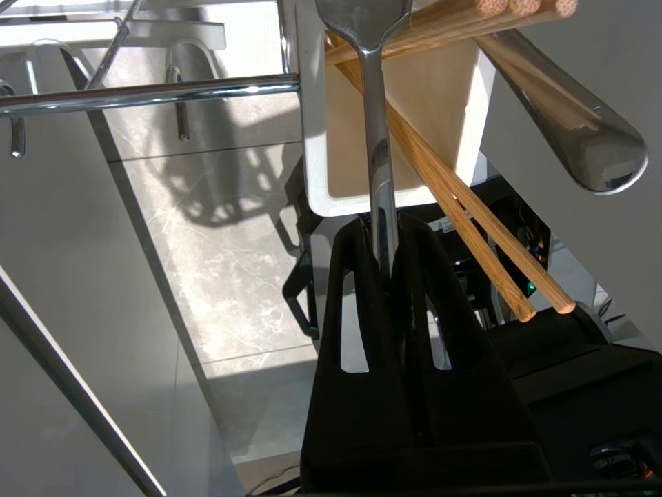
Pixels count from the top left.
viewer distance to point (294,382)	1.353 m
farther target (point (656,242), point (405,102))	Point (405,102)
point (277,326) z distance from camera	1.167 m
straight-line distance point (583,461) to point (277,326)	0.881 m
